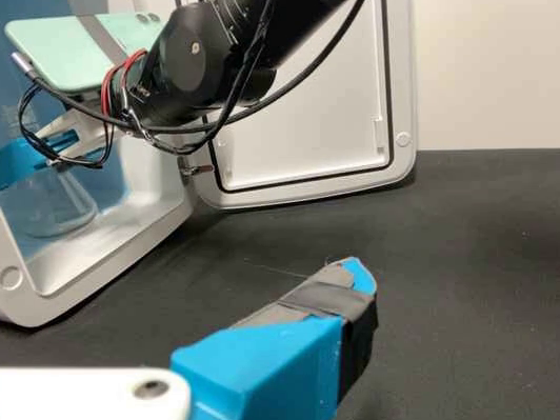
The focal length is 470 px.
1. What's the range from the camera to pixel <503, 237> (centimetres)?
Depth: 41.8 centimetres.
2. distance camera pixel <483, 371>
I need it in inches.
Depth: 11.0 inches.
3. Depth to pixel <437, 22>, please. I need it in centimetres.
Around 59.8 centimetres.
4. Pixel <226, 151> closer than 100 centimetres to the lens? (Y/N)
Y.
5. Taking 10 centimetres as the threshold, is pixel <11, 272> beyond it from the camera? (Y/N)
Y.
